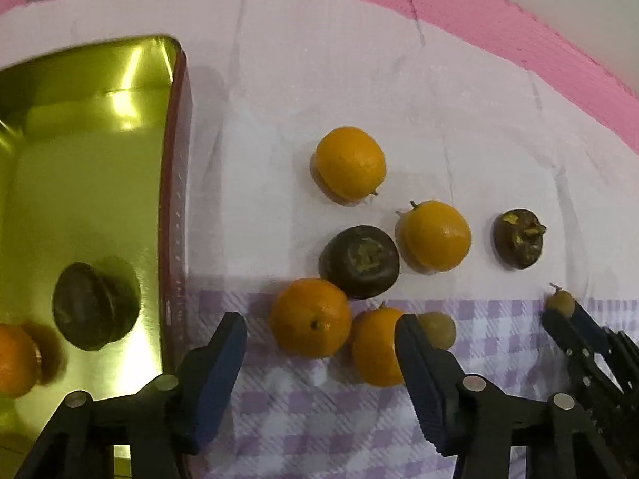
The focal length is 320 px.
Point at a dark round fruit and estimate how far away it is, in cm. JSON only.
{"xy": [360, 259], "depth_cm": 15.7}
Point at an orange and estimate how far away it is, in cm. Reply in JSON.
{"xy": [310, 314], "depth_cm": 13.8}
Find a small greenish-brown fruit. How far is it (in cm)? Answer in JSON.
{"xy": [436, 323], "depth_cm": 16.2}
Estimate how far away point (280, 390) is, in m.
0.155
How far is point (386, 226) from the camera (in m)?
0.188
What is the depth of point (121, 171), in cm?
15.7
